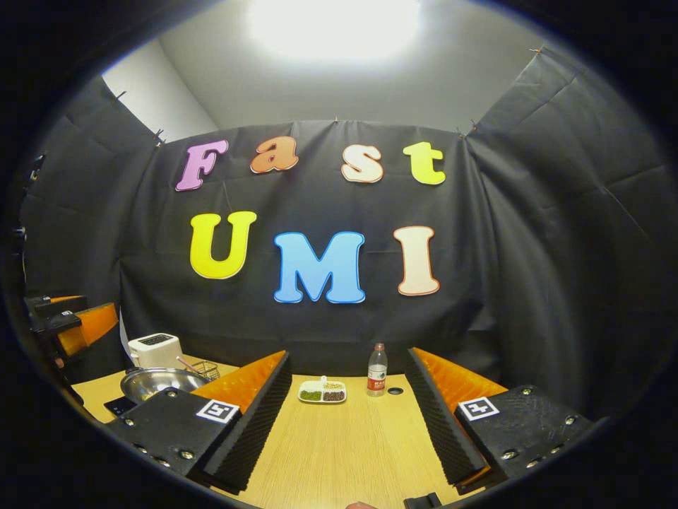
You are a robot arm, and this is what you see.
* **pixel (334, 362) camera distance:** 31.2in.
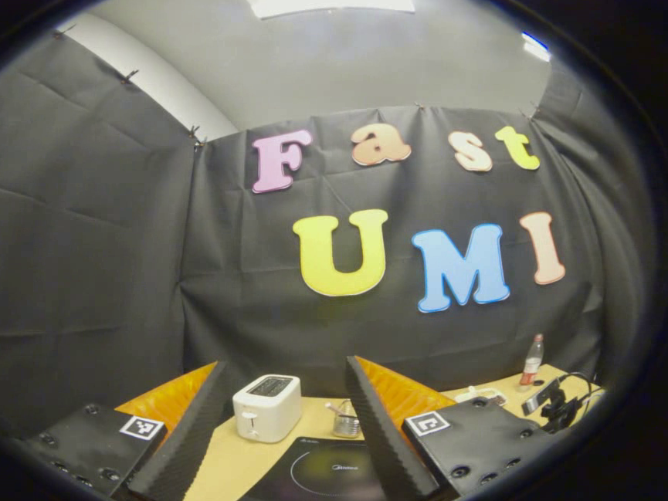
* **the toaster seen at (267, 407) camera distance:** 17.8in.
